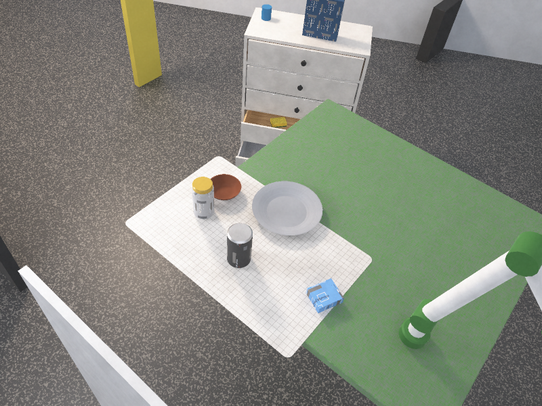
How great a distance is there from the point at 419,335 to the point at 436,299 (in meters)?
0.146

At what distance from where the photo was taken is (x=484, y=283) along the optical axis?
2.947 ft

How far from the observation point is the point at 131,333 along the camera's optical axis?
2043 mm

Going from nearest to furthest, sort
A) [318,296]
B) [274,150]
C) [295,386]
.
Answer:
[318,296] → [274,150] → [295,386]

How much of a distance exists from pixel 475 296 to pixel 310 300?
0.424 m

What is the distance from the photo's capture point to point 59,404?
1834 millimetres

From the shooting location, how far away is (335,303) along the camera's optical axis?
3.979 feet

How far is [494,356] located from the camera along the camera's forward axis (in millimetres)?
2098

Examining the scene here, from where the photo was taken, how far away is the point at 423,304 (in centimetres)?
110.2

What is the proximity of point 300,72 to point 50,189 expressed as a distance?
4.807ft

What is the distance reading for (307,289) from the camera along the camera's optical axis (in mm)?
1224

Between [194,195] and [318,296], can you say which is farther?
[194,195]

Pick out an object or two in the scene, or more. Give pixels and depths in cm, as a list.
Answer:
- box (324, 295): 121.3 cm
- bowl (225, 187): 146.0 cm
- jar (202, 197): 129.8 cm
- can (239, 245): 119.2 cm

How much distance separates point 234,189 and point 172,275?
94.8 centimetres

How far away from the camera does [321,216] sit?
1386 mm

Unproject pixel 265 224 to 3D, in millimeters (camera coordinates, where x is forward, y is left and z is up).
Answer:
(1361, 15, -62)

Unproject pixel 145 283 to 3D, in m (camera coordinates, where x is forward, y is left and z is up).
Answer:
(2.204, 0.587, -0.378)

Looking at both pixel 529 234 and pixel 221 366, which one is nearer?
pixel 529 234
